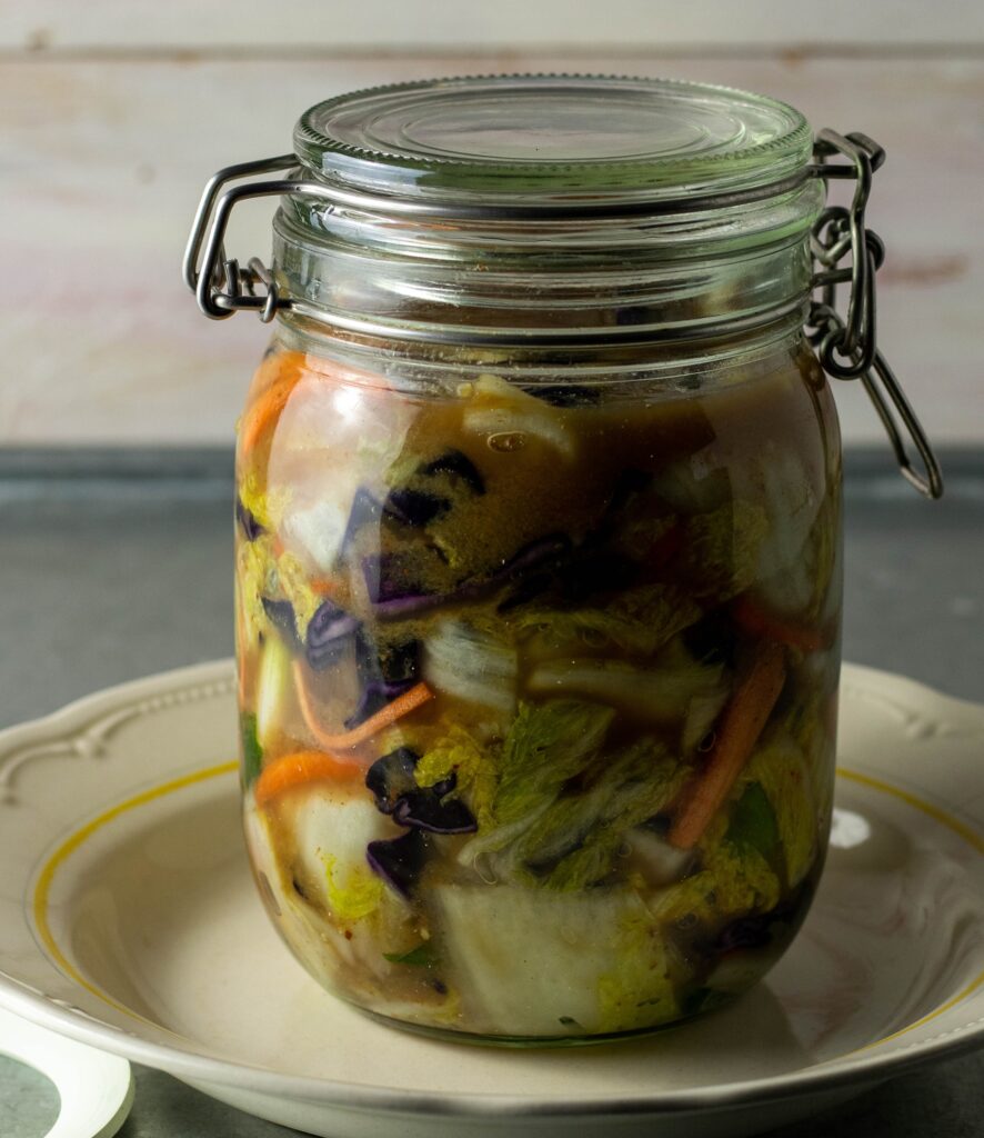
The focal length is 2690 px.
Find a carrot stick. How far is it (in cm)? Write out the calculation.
Pixel: (731, 745)
Endpoints: (678, 847), (781, 647)
Apparent span = sqrt((781 - 678)**2 + (847 - 647)**2) = 225 px
Actual span ~ 4.0 cm
Distance = focal length * actual span / apparent span = 2690 * 4.0 / 225 = 47.8 cm
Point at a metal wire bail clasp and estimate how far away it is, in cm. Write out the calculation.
Pixel: (857, 325)
Endpoints: (824, 130), (920, 491)
Apparent span = sqrt((920 - 824)**2 + (491 - 130)**2) = 374 px
Actual span ~ 7.0 cm
Distance = focal length * actual span / apparent span = 2690 * 7.0 / 374 = 50.3 cm
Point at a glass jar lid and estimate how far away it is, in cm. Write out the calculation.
Pixel: (554, 139)
Endpoints: (294, 139), (809, 139)
Apparent span = 809 - 294 = 515 px
Actual span ~ 9.3 cm
Distance = focal length * actual span / apparent span = 2690 * 9.3 / 515 = 48.6 cm
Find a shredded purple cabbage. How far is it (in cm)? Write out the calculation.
Pixel: (433, 812)
Endpoints: (395, 804), (477, 822)
Apparent span = sqrt((477 - 395)**2 + (822 - 804)**2) = 84 px
Actual span ~ 1.5 cm
Distance = focal length * actual span / apparent span = 2690 * 1.5 / 84 = 48.0 cm
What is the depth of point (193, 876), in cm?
57.5
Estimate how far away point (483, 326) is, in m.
0.46
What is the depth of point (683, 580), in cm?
46.4
